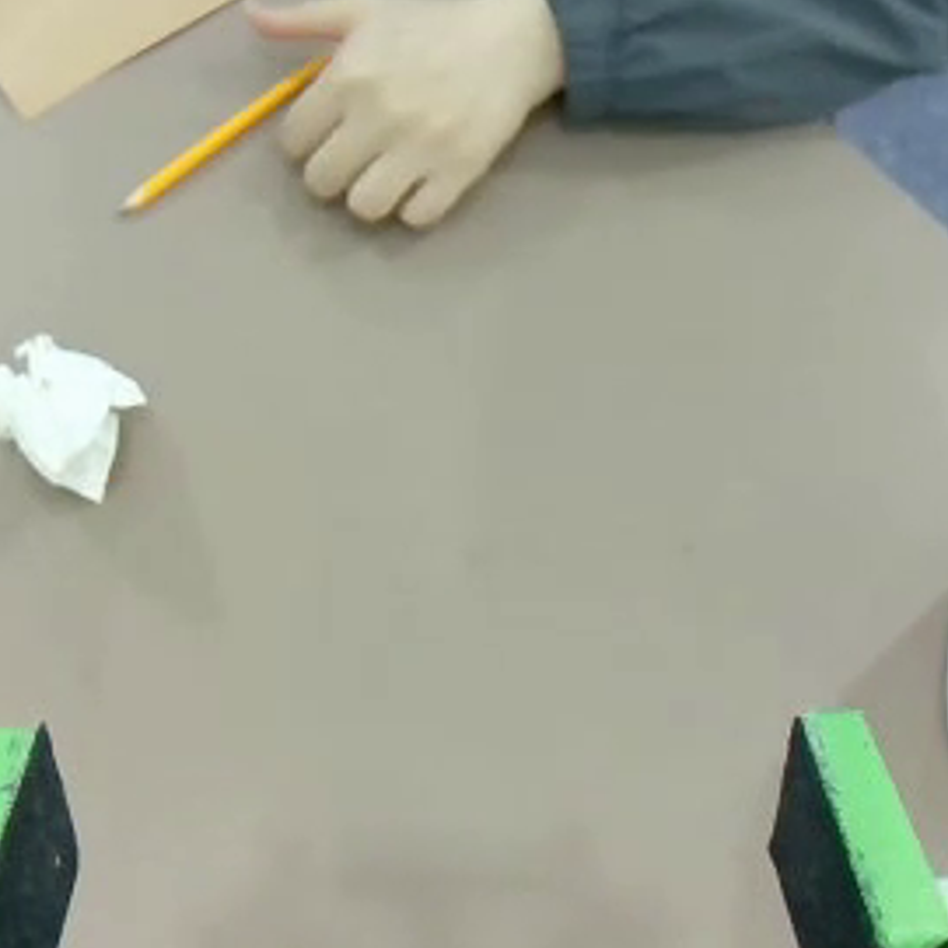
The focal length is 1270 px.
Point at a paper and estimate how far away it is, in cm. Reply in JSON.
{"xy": [50, 400], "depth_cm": 49.2}
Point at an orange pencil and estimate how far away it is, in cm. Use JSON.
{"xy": [285, 92], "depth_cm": 58.5}
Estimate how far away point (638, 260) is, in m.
0.56
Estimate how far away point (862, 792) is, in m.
0.11
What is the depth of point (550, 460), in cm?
51.8
